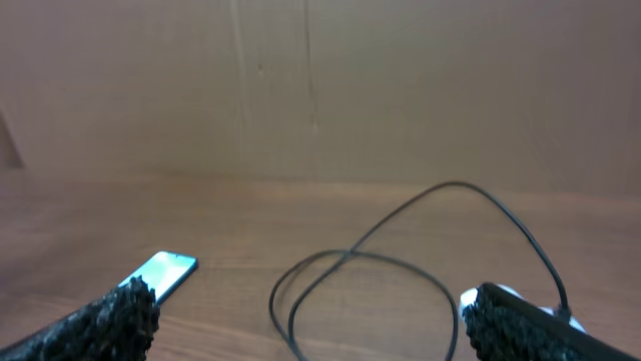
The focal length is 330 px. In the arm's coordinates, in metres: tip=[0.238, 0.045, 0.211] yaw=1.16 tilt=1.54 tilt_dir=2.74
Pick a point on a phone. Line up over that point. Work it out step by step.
Phone: at (167, 269)
Spot straight below the gripper: below the picture
Offset right in the picture ≈ -0.225 m
Offset up in the picture ≈ 0.273 m
Picture right, in the arm's axes = (cos(yaw), sin(yaw)) = (cos(1.16), sin(1.16)) = (0.399, 0.917)
Picture up, in the arm's axes = (-sin(yaw), cos(yaw)) = (-0.917, 0.399)
Move = offset right × picture right + offset up × picture up = -0.225 × (0.399, 0.917) + 0.273 × (-0.917, 0.399) = (-0.340, -0.097) m
Target = tip + move = (0.238, 0.045) + (-0.340, -0.097) = (-0.102, -0.052) m
Length of the move = √((-0.340)² + (-0.097)²) = 0.354 m
Lined up already (within 0.02 m)? 0.354 ≥ 0.02, so no
